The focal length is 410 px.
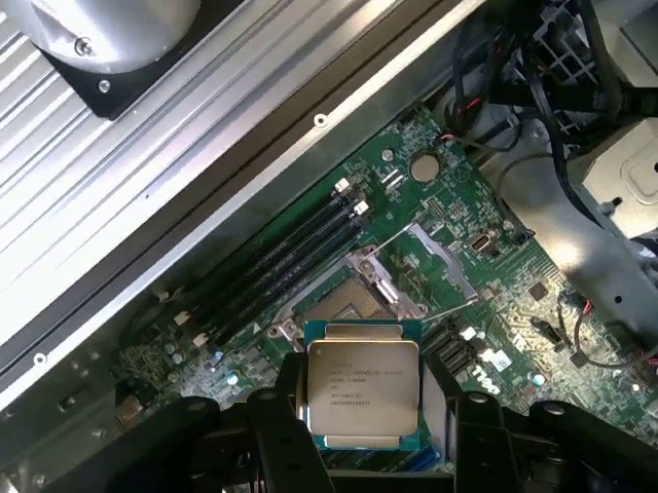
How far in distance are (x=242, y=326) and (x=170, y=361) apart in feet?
0.20

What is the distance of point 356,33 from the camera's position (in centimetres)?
30.8

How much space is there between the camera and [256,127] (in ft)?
0.47

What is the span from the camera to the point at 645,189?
20.6cm

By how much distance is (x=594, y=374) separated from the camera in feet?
0.95

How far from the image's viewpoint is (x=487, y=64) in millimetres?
294

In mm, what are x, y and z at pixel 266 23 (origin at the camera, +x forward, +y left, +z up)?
(311, 48, 177)

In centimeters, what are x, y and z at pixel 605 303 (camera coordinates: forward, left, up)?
(30.3, -20.9, -4.0)

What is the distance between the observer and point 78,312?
0.15 meters

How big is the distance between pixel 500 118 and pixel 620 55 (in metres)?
0.10

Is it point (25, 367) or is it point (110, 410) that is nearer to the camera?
point (25, 367)

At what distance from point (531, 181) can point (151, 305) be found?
0.936 feet

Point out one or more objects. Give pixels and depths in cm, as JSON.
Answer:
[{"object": "cpu", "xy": [362, 385], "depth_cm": 13.7}]

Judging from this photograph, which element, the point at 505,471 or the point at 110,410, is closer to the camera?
the point at 505,471

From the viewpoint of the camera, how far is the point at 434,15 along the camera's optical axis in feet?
0.46

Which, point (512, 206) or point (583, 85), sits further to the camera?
point (512, 206)

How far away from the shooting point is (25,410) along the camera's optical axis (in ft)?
0.62
